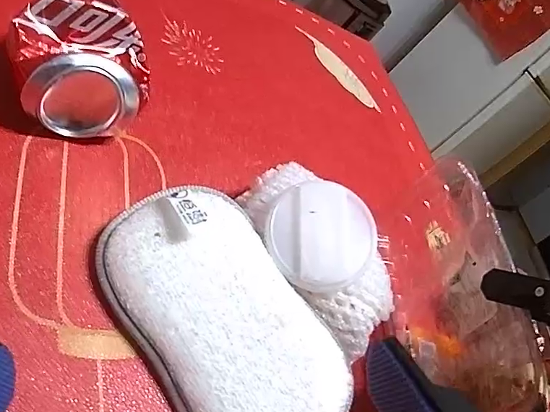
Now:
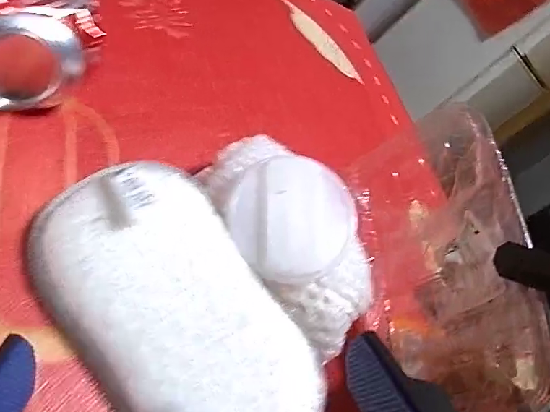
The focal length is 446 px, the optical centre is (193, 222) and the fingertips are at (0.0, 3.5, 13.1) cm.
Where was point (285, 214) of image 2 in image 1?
[315, 232]
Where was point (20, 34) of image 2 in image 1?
[87, 72]
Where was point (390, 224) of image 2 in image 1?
[406, 243]
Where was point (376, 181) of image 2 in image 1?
[393, 205]
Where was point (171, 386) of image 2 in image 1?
[219, 380]
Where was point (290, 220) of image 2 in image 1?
[320, 237]
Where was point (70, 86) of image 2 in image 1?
[126, 118]
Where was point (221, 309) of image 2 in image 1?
[262, 313]
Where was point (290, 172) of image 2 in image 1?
[319, 195]
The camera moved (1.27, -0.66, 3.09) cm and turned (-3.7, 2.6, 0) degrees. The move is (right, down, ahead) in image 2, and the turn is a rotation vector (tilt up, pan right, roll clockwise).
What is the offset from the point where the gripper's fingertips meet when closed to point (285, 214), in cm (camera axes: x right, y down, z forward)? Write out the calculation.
Same point in image 1: (315, 232)
Lens distortion: too large to triangulate
Estimated depth ≈ 21.8 cm
Right of the camera = (x − centre x) × depth ÷ focal length = (285 − 193) × 21.8 ÷ 446 = 4.5 cm
Down from the camera = (y − centre y) × depth ÷ focal length = (214 − 222) × 21.8 ÷ 446 = -0.4 cm
From the fingertips = (right, down, depth) − fingertips = (4.5, -0.4, 21.8) − (0.0, 3.5, 13.1) = (4.5, -3.9, 8.7) cm
Is that point where the fingertips would close? no
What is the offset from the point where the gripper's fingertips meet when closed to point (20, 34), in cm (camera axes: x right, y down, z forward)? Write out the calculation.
Same point in image 1: (87, 72)
Lens distortion: too large to triangulate
Estimated depth ≈ 17.9 cm
Right of the camera ≈ -7.9 cm
Down from the camera ≈ -8.5 cm
From the fingertips = (right, down, depth) − fingertips = (-7.9, -8.5, 17.9) − (0.0, 3.5, 13.1) = (-7.9, -12.0, 4.8) cm
Is that point where the fingertips would close? no
